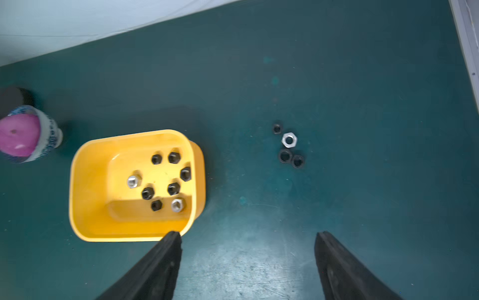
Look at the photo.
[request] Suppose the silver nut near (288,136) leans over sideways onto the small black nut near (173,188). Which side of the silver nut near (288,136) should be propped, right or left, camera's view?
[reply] left
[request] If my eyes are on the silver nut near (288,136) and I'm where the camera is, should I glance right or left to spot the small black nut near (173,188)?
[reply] left
